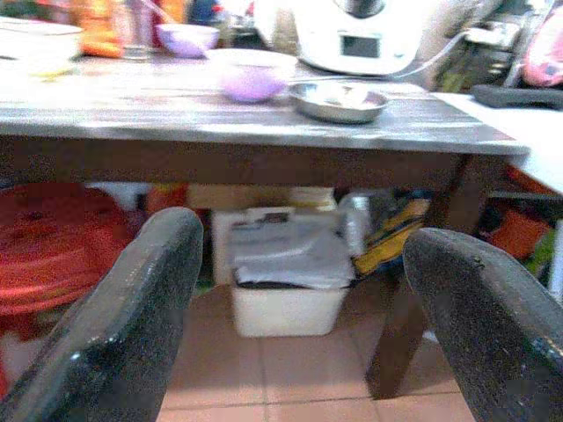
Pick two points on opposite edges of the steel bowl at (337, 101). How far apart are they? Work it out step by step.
Actual span ≈ 14.6 cm
Endpoints: (291, 98), (385, 105)
Apparent span = √((385 - 291)² + (105 - 98)²) = 94 px
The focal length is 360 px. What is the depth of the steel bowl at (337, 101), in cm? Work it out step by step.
Distance = focal length · actual span / apparent span = 360 · 14.6 / 94 = 55.9 cm
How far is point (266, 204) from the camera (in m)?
1.07
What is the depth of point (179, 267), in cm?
8.1
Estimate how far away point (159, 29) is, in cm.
82.0
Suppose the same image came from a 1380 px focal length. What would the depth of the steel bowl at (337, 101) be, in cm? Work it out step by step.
Distance = focal length · actual span / apparent span = 1380 · 14.6 / 94 = 214.3 cm
